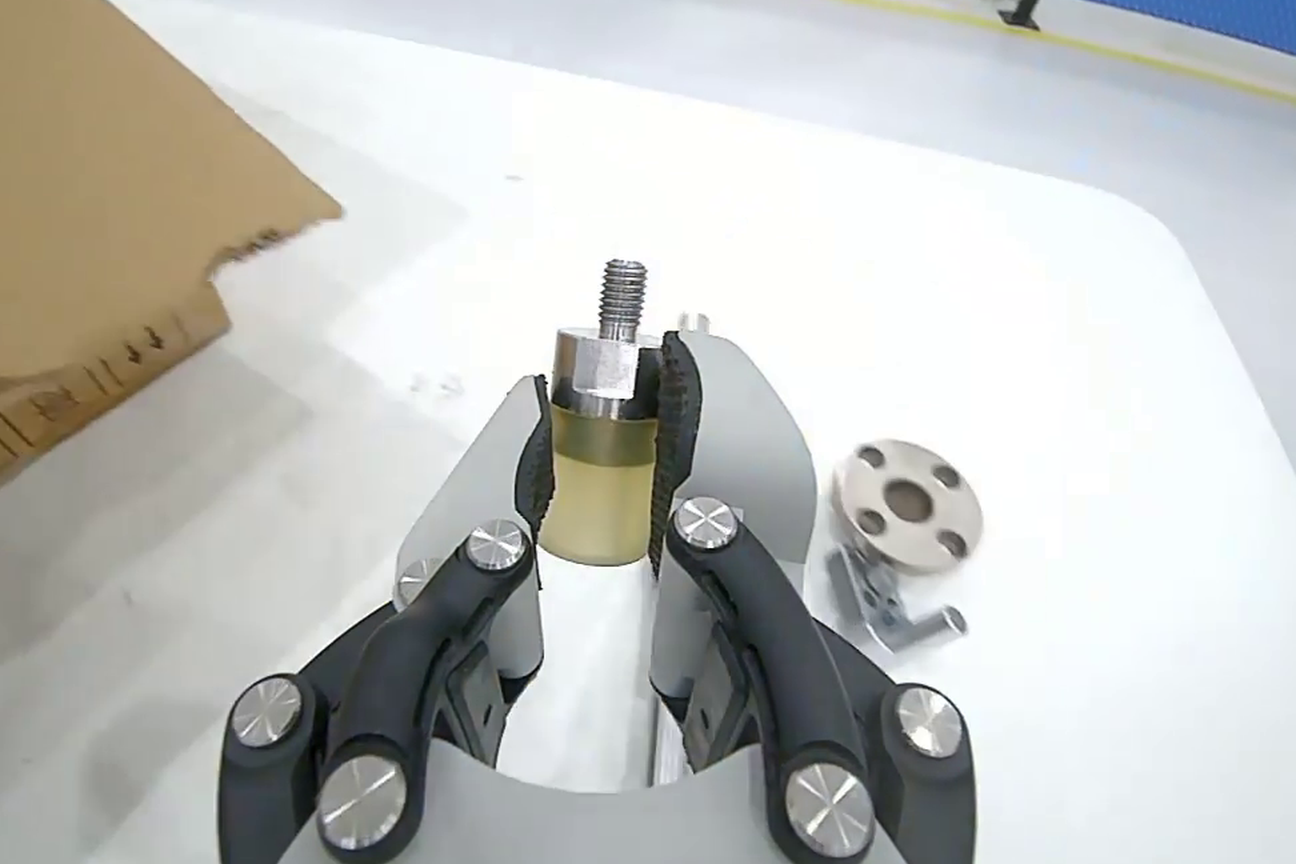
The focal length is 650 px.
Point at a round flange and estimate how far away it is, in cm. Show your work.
Location: (907, 507)
Opposite edges: (836, 472), (979, 540)
Apparent size = √((979 - 836)² + (540 - 472)²) = 158 px
Real size ≈ 5.7 cm
Distance = focal length × real size / apparent size = 650 × 5.7 / 158 = 23.4 cm
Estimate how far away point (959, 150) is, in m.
1.692
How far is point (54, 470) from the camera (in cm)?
25.1
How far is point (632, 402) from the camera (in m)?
0.124
